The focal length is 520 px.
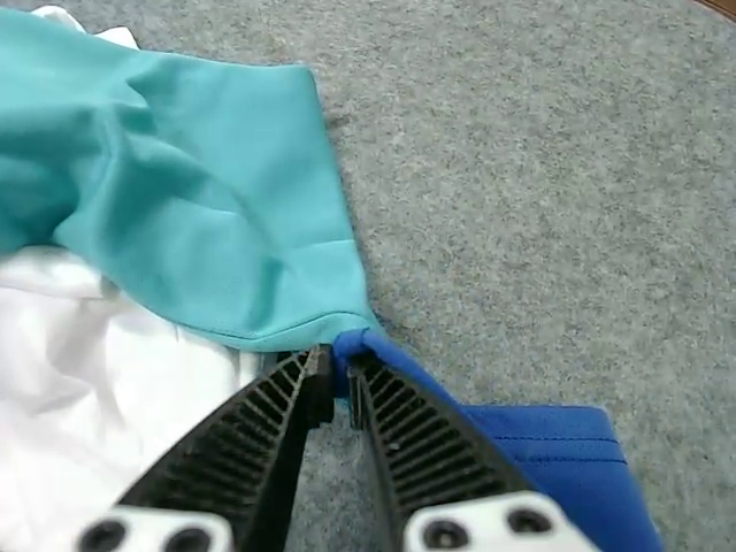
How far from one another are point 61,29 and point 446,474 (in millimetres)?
218

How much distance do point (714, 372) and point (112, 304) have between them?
22.2 cm

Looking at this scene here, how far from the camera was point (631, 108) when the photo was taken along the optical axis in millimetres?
267

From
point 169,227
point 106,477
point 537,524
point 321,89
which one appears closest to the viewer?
point 537,524

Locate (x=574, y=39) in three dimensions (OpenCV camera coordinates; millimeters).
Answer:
(119, -126, 287)

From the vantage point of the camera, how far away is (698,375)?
0.203 meters

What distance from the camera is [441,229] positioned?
8.76 inches

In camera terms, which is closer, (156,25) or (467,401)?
(467,401)

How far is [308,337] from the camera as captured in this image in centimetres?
16.5

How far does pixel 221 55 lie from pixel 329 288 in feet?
0.481

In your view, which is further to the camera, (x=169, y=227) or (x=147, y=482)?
(x=169, y=227)

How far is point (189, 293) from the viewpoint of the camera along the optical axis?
167mm

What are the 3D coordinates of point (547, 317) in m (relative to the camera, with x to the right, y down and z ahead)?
(0.076, 0.019, 0.208)

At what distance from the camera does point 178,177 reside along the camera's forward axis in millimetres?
179

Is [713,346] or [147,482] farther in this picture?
[713,346]

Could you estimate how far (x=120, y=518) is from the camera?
0.075m

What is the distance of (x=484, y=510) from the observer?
7.5cm

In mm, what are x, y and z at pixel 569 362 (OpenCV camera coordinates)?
(81, 35, 200)

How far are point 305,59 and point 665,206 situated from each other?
0.185 meters

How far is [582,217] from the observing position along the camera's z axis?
0.764ft

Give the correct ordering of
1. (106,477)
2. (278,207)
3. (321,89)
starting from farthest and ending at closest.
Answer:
1. (321,89)
2. (278,207)
3. (106,477)

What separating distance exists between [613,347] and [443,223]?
0.272 ft

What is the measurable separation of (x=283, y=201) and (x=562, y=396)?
128 millimetres
